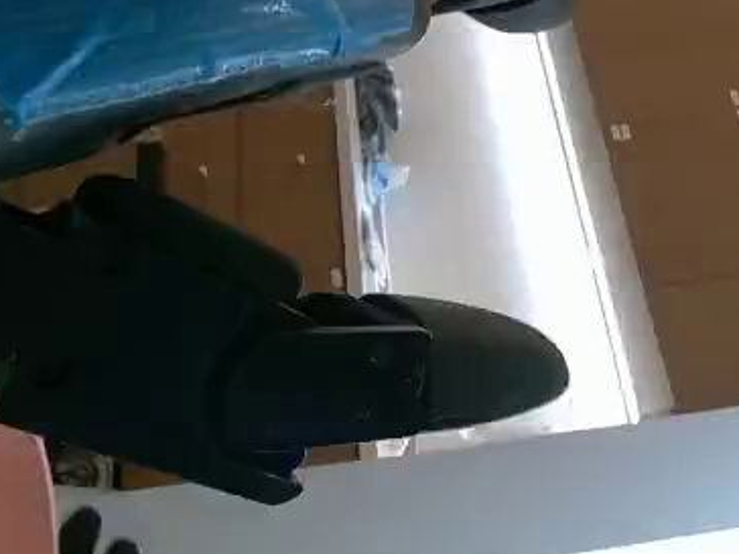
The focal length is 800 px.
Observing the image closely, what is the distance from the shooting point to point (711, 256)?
179.9 cm

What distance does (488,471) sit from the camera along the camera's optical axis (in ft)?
3.174

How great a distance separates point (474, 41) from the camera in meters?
2.610

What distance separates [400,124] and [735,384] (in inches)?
51.20

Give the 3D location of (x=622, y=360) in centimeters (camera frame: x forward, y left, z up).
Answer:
(184.0, -59.4, -19.5)

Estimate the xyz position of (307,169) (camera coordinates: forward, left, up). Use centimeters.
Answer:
(203.1, 15.4, 27.4)

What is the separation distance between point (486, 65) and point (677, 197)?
3.015 feet

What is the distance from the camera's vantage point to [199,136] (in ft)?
6.910

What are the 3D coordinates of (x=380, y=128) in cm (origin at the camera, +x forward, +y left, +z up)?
(240.9, -3.6, 45.1)

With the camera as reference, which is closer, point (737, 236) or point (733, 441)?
point (733, 441)

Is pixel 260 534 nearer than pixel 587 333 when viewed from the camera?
Yes

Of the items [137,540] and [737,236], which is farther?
[737,236]

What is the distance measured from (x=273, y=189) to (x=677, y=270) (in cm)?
99.9

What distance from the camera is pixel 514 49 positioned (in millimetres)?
2566

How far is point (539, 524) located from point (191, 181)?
1398 mm

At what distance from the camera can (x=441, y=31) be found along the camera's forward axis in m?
2.647

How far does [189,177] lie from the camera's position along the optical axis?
6.735ft

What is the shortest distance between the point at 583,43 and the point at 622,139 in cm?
33.0

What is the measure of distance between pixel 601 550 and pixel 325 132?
1.419m

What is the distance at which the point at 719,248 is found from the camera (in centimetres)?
180.4

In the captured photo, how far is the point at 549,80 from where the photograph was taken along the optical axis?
227.6 centimetres
